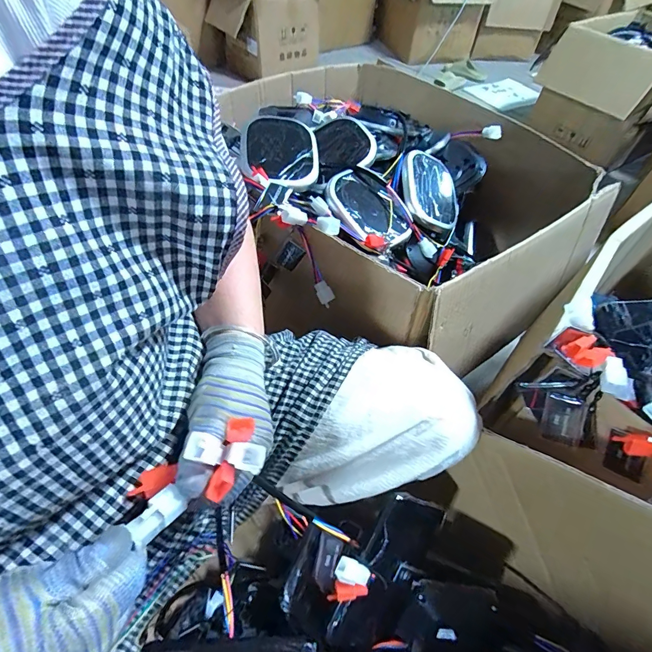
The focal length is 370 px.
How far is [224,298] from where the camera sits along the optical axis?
0.35 metres

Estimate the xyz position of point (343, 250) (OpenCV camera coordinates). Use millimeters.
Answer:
(22, -94, 465)

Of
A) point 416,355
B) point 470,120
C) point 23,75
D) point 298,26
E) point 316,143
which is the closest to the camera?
point 23,75

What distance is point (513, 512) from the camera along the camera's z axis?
43.0cm

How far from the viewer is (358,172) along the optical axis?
58.7 centimetres

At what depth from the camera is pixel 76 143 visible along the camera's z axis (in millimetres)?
170

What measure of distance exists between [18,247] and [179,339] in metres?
0.17

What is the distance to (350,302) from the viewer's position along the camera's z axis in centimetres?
51.3

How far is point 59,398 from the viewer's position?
185 millimetres

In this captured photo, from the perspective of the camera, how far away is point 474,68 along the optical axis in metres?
2.32

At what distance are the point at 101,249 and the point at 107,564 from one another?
180 mm

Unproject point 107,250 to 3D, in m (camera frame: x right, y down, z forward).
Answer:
(-0.115, -0.040, 0.196)

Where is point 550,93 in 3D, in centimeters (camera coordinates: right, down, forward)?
(103.7, -107.7, 172.2)

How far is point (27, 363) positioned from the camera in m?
0.18

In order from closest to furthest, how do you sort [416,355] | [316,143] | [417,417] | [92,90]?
[92,90]
[417,417]
[416,355]
[316,143]

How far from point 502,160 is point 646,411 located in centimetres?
57.3

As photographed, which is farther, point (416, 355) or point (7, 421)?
point (416, 355)

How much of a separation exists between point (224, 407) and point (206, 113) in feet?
0.66

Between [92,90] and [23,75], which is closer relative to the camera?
[23,75]

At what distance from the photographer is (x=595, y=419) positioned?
36.3 centimetres

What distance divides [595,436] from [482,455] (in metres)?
0.11

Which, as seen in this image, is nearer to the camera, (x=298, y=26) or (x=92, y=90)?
(x=92, y=90)

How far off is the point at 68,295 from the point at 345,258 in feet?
1.08
